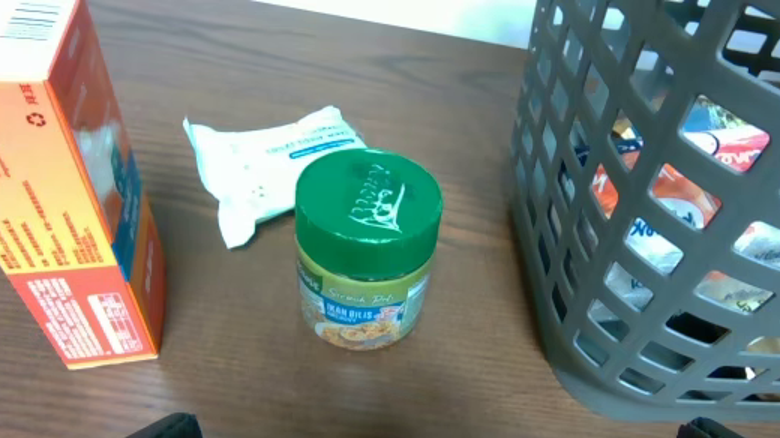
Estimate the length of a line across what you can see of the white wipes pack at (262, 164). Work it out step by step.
Real size: about 10.4 cm
Edges: (204, 186), (355, 130)
Size in pixels = sqrt((355 - 204)^2 + (186 - 130)^2) = 161 px
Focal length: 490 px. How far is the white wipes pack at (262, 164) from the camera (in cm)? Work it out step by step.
Distance from the camera = focal length * real size / size in pixels = 490 * 10.4 / 161 = 31.7 cm
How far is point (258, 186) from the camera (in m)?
0.284
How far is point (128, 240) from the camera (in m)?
0.201
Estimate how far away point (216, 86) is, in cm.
40.7
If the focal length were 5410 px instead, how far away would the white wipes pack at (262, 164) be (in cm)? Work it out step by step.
Distance from the camera = focal length * real size / size in pixels = 5410 * 10.4 / 161 = 349.5 cm
